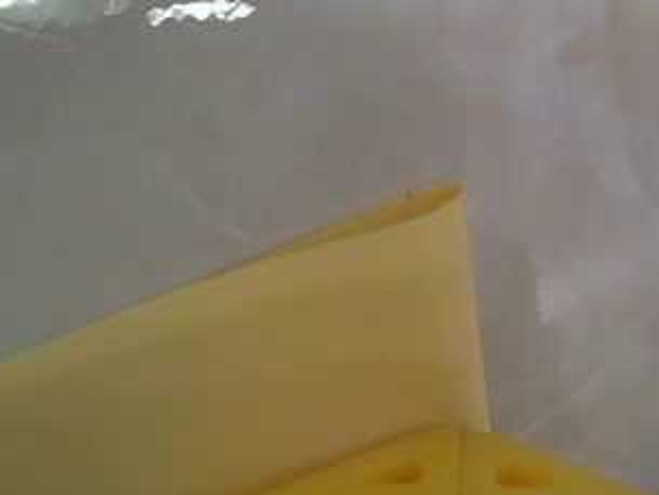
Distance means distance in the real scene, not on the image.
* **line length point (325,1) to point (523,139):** 0.03 m
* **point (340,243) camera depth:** 0.08 m
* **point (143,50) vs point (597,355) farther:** Point (597,355)
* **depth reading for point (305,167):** 0.08 m
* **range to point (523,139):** 0.09 m
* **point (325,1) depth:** 0.07 m
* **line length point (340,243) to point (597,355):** 0.04 m
